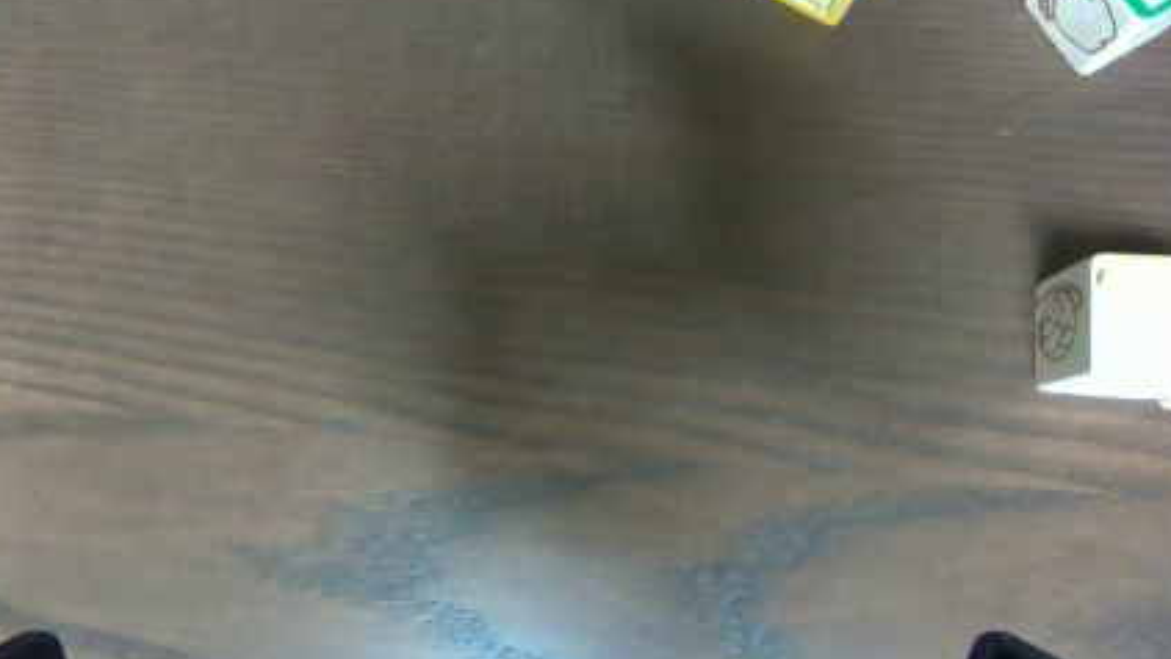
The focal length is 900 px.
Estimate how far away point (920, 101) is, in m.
0.252
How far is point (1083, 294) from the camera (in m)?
0.216
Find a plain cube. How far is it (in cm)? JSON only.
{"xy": [1128, 311], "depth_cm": 20.8}
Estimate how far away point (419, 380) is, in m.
0.257
